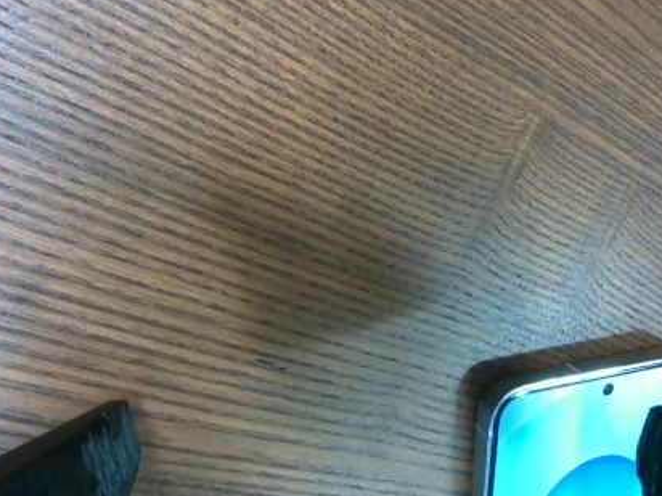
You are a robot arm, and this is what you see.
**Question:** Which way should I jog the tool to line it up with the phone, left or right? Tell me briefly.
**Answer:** My answer: right.

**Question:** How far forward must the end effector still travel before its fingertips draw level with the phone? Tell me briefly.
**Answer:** Around 2.8 cm forward.

